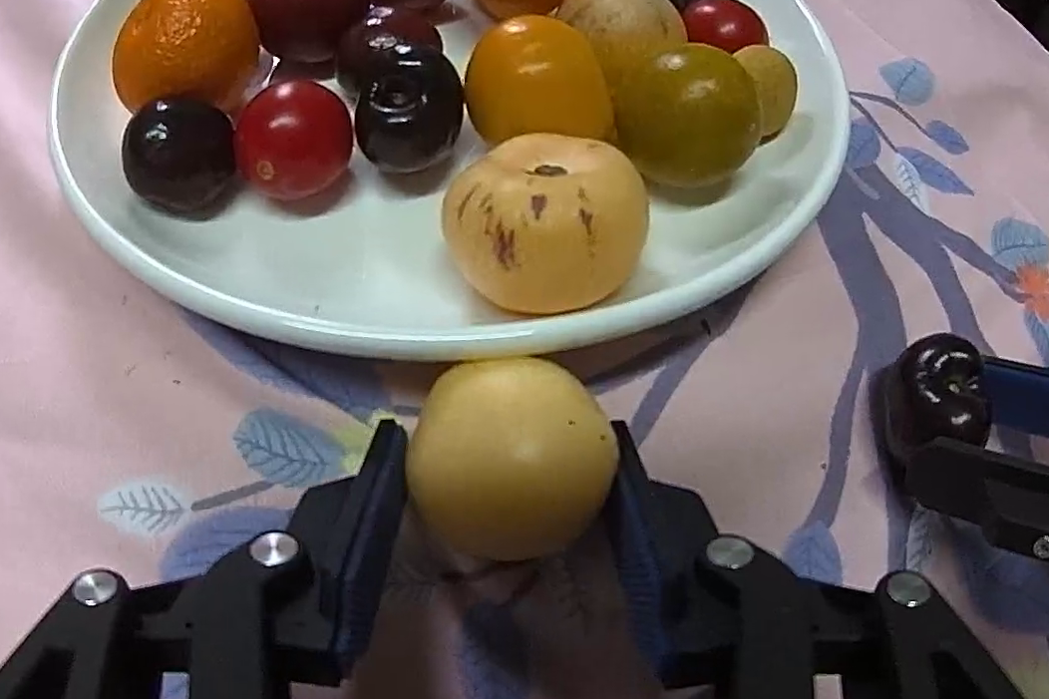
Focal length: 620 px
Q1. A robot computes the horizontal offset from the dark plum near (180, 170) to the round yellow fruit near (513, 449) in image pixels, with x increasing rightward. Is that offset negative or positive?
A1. positive

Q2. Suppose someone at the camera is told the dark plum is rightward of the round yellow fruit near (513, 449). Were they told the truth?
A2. no

